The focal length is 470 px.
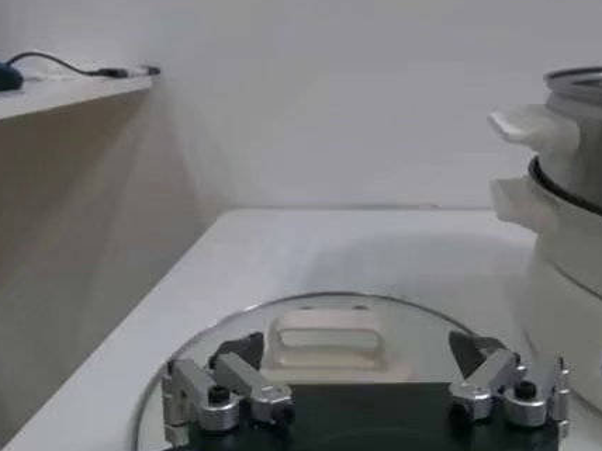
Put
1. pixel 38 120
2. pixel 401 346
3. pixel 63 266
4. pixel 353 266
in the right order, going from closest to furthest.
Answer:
1. pixel 401 346
2. pixel 353 266
3. pixel 38 120
4. pixel 63 266

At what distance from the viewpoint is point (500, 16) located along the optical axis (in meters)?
0.601

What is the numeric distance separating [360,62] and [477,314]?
1.282 feet

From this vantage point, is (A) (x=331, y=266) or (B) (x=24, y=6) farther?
(B) (x=24, y=6)

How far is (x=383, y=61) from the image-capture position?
25.57 inches

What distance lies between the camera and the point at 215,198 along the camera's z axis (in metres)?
0.769

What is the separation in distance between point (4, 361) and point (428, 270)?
90.3 centimetres

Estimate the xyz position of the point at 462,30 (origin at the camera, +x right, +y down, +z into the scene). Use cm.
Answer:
(21.8, -26.3, 61.6)

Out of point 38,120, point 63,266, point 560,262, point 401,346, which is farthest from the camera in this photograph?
point 63,266

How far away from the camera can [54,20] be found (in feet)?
2.313

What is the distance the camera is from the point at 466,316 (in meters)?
0.442

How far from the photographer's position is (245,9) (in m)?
0.655

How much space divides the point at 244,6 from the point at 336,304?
0.441m

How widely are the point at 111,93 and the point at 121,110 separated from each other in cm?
14.6

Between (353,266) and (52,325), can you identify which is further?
(52,325)

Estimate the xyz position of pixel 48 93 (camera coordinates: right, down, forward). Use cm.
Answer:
(-26.1, -13.7, 50.0)

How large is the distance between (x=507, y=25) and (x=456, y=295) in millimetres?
378

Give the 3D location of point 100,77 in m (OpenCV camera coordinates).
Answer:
(-0.251, -0.185, 0.602)

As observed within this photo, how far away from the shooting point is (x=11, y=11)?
2.334ft

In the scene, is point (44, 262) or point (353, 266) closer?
point (353, 266)

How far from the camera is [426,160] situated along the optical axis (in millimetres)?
690

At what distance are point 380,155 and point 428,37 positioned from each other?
0.576 ft

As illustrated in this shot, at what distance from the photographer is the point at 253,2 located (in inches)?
25.58
